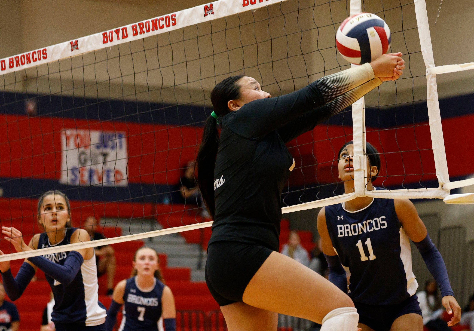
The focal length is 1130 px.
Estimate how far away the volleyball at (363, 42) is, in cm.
606.6
